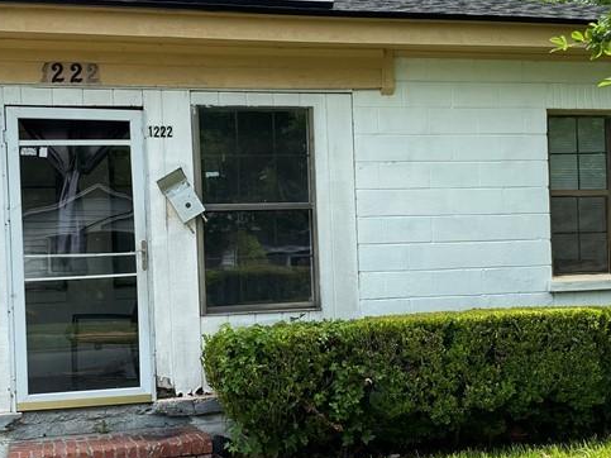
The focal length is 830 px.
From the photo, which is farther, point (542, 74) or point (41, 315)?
point (542, 74)

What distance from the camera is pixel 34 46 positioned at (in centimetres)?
597

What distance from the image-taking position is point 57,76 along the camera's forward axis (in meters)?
6.07

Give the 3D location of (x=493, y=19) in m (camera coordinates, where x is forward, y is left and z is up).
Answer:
(6.62, -1.49, 1.65)

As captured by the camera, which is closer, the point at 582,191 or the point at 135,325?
the point at 135,325

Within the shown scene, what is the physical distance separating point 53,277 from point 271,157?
6.21 feet

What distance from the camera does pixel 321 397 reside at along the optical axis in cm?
557

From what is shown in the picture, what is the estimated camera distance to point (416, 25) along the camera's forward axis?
6.43 meters

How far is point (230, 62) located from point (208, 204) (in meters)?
1.11

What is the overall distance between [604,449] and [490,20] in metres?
3.39

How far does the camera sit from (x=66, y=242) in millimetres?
6127

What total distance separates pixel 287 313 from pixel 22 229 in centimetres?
206

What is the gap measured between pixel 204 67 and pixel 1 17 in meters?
1.49

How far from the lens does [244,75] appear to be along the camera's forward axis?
6457 mm

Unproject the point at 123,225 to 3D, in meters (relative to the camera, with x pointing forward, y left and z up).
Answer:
(6.26, 1.38, 0.02)

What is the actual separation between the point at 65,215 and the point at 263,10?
2097 millimetres

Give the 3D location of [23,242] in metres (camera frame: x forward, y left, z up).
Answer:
(5.97, 2.04, -0.10)

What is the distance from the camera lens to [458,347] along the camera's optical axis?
232 inches

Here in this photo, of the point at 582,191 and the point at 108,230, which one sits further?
the point at 582,191

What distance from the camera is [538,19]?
267 inches

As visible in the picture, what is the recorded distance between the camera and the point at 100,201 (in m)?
6.24
